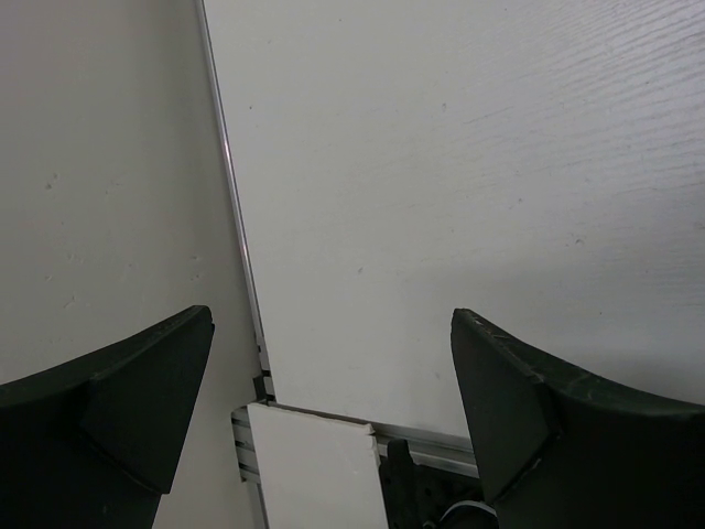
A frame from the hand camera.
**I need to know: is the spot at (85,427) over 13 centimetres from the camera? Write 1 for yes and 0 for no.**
0

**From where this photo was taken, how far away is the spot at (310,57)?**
Approx. 36.8 centimetres

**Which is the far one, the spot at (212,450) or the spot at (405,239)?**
The spot at (212,450)

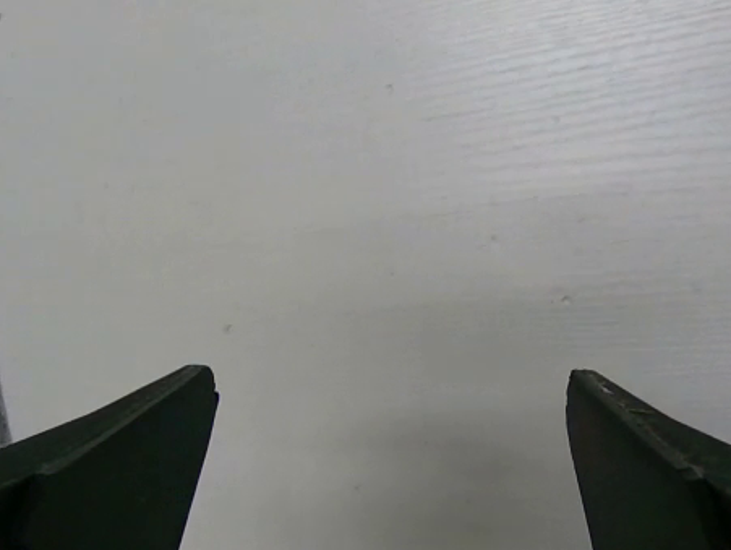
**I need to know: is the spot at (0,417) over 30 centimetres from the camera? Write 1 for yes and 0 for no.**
1

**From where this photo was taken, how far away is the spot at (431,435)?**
Approx. 30.5 centimetres

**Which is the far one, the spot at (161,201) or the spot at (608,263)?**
The spot at (161,201)

